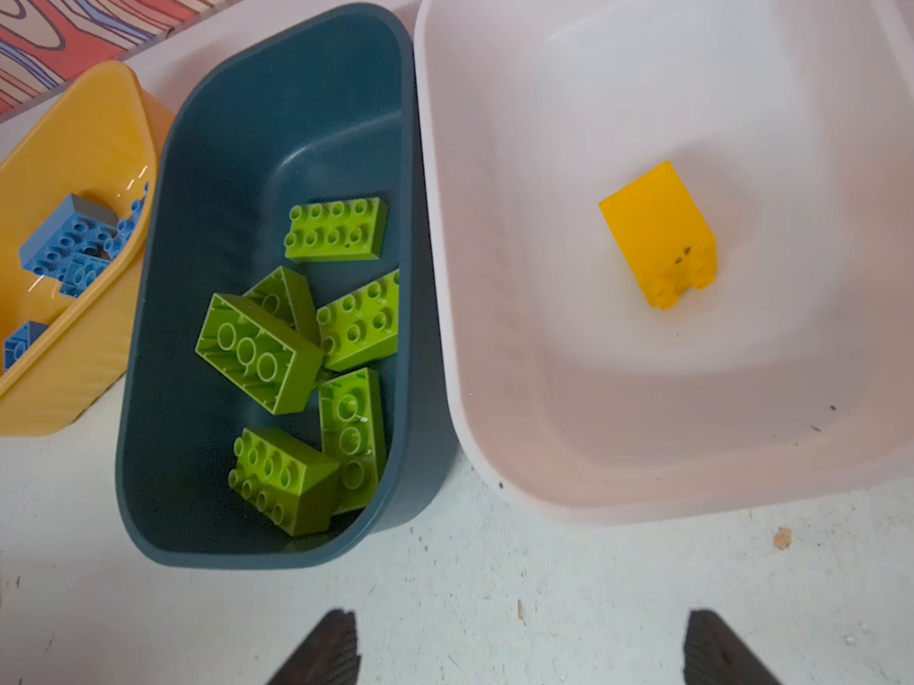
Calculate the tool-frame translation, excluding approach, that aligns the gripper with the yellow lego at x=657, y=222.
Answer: right: 5.9 cm, up: 3.7 cm
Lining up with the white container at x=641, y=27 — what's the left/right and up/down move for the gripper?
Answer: right: 6.8 cm, up: 10.5 cm
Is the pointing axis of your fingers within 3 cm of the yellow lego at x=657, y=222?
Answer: no
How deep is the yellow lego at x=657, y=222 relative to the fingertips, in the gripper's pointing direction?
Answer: about 13.9 cm
